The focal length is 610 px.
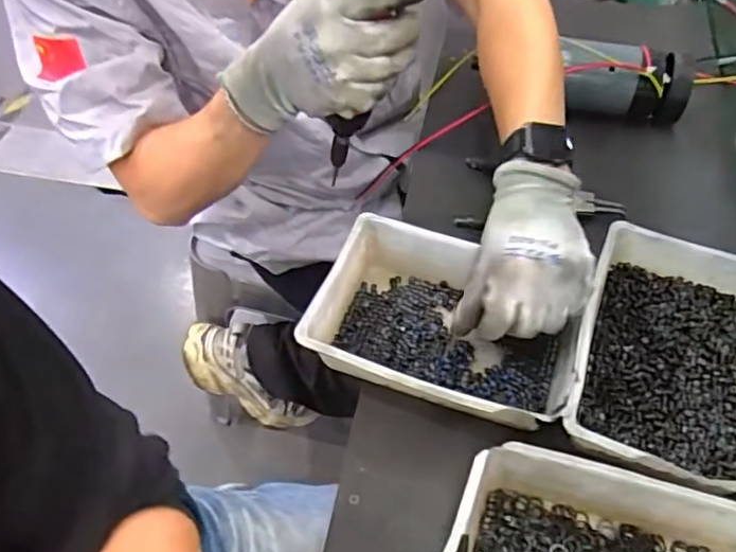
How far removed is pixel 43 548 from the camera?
30.0 centimetres

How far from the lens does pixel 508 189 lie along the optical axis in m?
0.470

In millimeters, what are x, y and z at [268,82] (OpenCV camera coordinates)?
(-74, -143, 469)

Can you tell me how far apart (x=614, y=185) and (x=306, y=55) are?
387 mm

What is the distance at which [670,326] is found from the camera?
0.501 meters

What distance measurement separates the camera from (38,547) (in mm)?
295

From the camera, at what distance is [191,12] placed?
1.839ft

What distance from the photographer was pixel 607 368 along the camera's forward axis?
0.474 meters

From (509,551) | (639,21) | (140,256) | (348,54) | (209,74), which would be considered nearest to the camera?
(509,551)

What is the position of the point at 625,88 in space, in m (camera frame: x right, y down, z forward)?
(0.282, -0.203, 0.674)

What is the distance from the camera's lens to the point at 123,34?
54.8 cm

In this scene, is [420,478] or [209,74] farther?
[209,74]

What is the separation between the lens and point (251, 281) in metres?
0.919

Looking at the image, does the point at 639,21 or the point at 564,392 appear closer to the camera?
the point at 564,392

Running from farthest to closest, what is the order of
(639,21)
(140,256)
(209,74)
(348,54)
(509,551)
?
1. (140,256)
2. (639,21)
3. (209,74)
4. (348,54)
5. (509,551)

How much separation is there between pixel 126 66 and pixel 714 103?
644mm

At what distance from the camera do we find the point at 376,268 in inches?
21.87

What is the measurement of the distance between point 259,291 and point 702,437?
2.122 ft

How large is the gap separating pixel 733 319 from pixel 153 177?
524 mm

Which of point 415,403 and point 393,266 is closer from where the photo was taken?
point 415,403

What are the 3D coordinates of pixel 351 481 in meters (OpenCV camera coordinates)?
(-0.012, 0.150, 0.435)

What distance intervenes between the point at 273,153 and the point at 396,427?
375 mm

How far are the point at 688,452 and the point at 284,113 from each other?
0.397 meters
